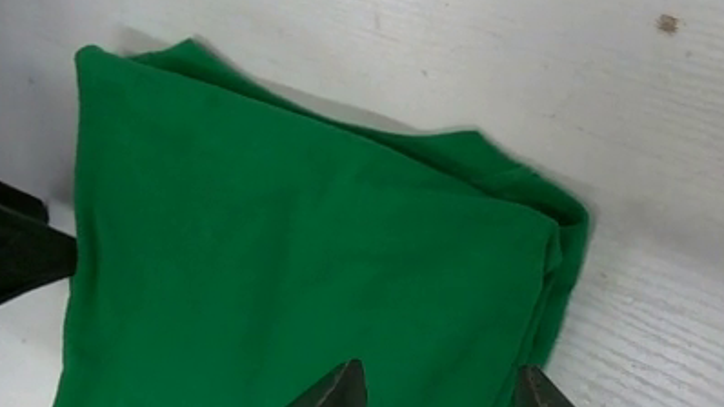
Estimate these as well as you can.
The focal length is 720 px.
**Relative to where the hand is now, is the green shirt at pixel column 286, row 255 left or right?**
Left

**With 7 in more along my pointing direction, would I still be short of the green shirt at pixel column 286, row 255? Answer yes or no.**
No

